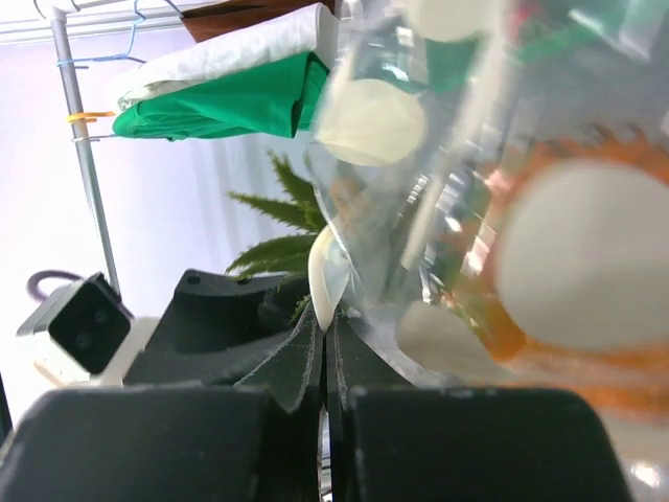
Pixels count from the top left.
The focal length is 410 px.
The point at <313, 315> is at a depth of 4.9 in.
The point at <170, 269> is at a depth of 35.6 in.
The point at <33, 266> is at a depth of 34.5 in.
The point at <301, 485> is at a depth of 2.4 in.
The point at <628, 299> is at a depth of 4.1 in.
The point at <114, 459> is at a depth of 1.2 in.
